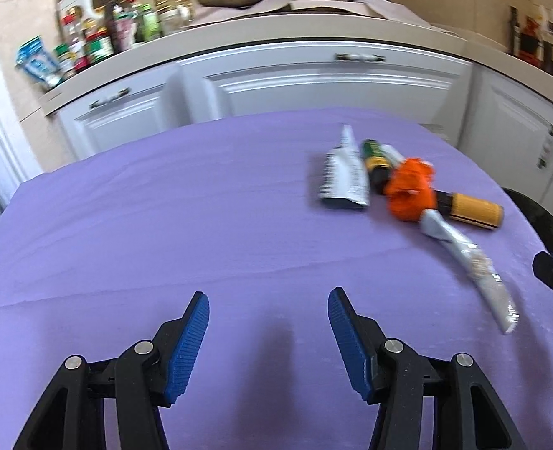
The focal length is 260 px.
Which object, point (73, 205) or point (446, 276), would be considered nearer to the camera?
point (446, 276)

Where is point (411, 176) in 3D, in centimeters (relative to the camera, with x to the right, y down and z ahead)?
(10.5, -3.8, 17.7)

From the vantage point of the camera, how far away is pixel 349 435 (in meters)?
0.091

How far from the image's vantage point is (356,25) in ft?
1.432

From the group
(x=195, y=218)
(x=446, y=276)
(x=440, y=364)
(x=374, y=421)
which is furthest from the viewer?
(x=195, y=218)

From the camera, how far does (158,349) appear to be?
0.074 meters

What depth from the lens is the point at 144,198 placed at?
246mm

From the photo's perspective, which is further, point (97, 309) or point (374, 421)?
point (97, 309)

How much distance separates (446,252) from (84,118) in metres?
0.778

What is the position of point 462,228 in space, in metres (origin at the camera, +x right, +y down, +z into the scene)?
(0.161, 0.001, 0.179)

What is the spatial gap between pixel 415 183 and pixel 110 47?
29.21 inches

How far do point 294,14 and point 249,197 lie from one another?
47.6 centimetres

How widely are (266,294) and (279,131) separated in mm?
235

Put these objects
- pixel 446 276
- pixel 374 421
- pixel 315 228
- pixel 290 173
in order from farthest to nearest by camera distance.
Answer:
pixel 290 173 > pixel 315 228 > pixel 446 276 > pixel 374 421

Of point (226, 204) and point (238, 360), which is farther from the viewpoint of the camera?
point (226, 204)

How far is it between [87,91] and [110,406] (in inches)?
26.48

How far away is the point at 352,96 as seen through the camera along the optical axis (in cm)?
53.6

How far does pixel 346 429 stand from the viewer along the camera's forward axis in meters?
0.094

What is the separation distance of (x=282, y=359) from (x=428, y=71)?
2.341ft

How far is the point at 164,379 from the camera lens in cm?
6.2

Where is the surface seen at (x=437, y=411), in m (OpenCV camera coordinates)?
(0.054, 0.060, 0.054)

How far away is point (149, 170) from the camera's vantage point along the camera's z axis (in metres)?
0.291

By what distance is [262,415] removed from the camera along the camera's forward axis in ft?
0.340
